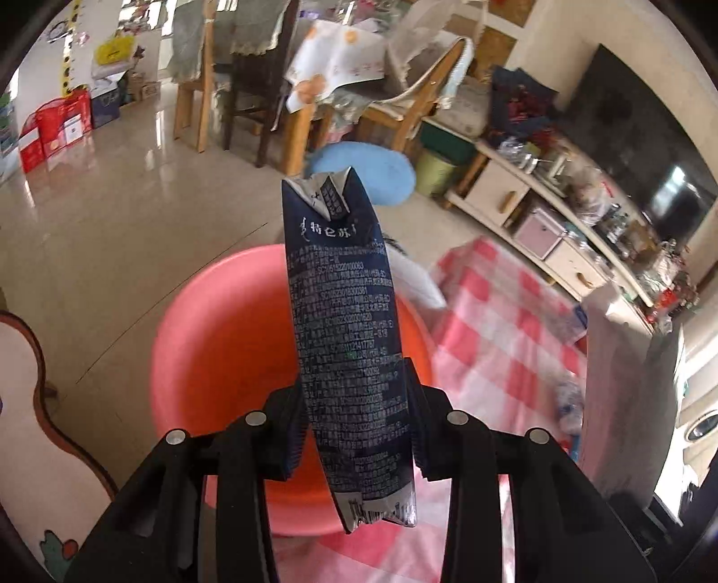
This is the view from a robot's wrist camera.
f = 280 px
Of point 197,364 and point 156,192, the one with the larger depth is point 156,192.
From the viewpoint of this photo, point 360,83 is 100.3 centimetres away.
Of point 348,488 and point 556,122, the more remote from the camera is point 556,122.
